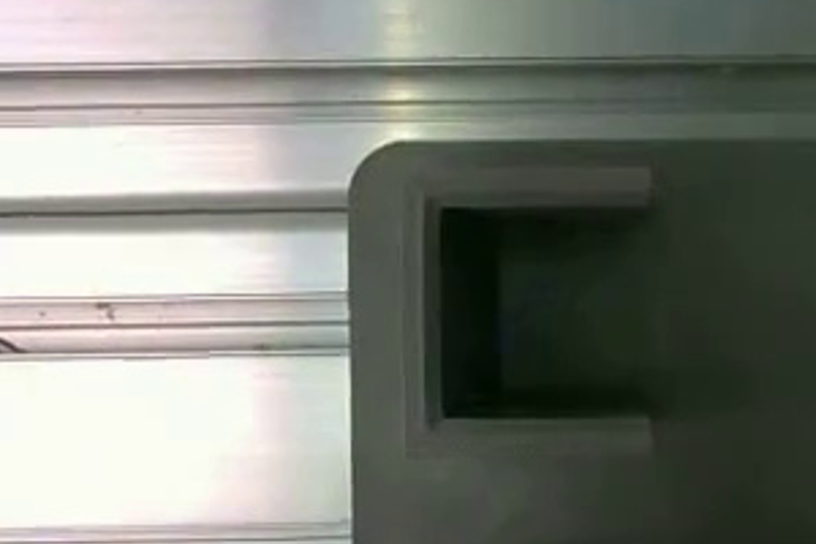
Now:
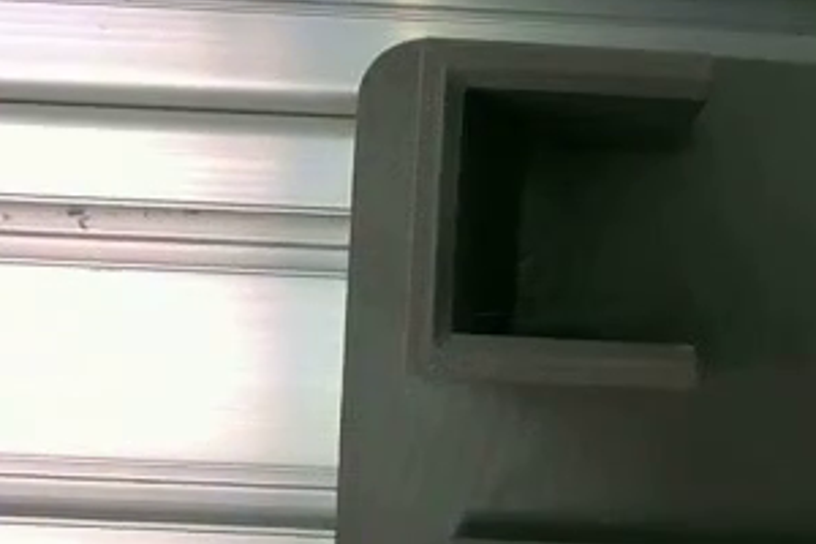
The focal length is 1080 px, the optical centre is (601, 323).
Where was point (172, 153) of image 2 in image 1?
[186, 251]
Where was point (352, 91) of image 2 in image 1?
[342, 190]
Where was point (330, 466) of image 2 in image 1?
[341, 522]
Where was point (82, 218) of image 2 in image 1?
[110, 311]
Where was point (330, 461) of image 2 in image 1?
[341, 517]
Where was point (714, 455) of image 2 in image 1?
[682, 493]
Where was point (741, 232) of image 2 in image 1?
[695, 295]
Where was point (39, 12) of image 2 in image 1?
[60, 132]
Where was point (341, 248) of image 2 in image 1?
[341, 325]
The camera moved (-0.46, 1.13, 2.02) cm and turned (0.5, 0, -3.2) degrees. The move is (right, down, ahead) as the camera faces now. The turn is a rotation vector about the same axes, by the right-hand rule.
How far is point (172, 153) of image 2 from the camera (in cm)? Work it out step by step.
Same point in image 1: (186, 251)
Lens distortion: small
With the camera's turn undone = (186, 251) rotated by (-0.5, 0, 3.2) degrees = (191, 237)
Disparity in y = 237 − 153 = 84 px
Pixels from centre = 237 − 323 = -86 px
Depth = (focal length × move down − pixels from centre × move ahead) ÷ disparity = (1080 × 1.13 − (-86) × 2.02) ÷ 84 = (1220.4 − (-173.72)) ÷ 84 = 1394.12 ÷ 84 = 16.6 cm
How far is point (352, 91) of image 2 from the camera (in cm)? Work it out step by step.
Same point in image 1: (342, 190)
Lens distortion: small
With the camera's turn undone = (342, 190) rotated by (-0.5, 0, 3.2) degrees = (350, 185)
Disparity in y = 185 − 91 = 94 px
Pixels from centre = 185 − 323 = -138 px
Depth = (focal length × move down − pixels from centre × move ahead) ÷ disparity = (1080 × 1.13 − (-138) × 2.02) ÷ 94 = (1220.4 − (-278.76)) ÷ 94 = 1499.16 ÷ 94 = 15.9 cm
